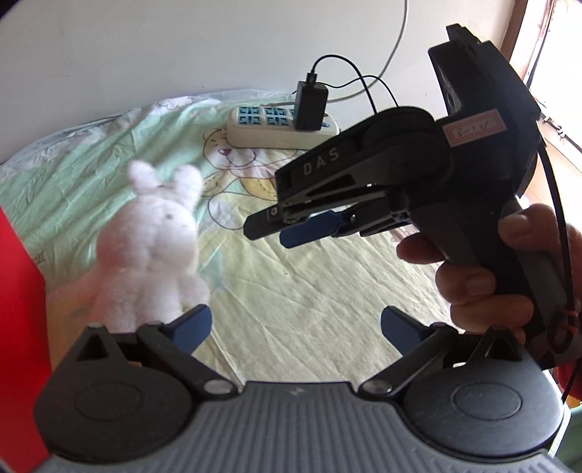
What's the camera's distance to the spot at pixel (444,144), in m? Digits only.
0.100
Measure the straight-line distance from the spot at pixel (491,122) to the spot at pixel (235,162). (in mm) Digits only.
313
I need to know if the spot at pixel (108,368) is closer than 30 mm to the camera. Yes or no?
No
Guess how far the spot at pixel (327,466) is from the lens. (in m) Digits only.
0.037
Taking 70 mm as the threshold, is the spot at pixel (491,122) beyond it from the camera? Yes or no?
Yes
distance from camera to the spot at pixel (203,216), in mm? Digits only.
269
